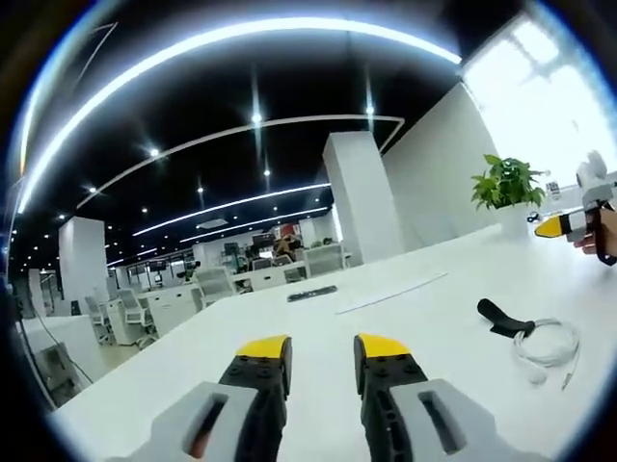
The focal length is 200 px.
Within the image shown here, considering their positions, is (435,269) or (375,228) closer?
(435,269)

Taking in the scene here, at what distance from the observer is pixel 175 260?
4419 millimetres

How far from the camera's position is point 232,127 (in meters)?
2.301

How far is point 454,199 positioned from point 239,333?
2895 millimetres

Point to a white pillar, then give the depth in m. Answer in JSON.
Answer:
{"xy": [361, 202], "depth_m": 2.626}

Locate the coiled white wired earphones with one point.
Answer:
(550, 346)

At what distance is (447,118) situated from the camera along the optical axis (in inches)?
76.82

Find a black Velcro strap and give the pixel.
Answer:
[501, 319]

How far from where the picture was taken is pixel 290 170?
4.000 meters

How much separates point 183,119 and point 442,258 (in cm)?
295.7

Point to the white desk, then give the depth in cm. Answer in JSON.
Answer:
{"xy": [424, 317], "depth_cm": 24.2}

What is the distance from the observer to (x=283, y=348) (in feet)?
0.288

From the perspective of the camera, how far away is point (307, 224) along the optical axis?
486.8 cm

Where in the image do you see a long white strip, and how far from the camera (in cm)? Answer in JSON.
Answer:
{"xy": [389, 292], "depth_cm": 41.6}

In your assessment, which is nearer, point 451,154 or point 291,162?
point 451,154

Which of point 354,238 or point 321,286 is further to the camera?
point 354,238

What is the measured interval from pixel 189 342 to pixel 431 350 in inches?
15.39

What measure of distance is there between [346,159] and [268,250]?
2.593m

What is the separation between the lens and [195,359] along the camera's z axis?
22.5 cm

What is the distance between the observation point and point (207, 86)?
1.488 m

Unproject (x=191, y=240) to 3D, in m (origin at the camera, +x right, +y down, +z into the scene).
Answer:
(-3.288, -0.073, 4.543)

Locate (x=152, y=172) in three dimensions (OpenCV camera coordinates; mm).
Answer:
(-2911, -1235, 2535)
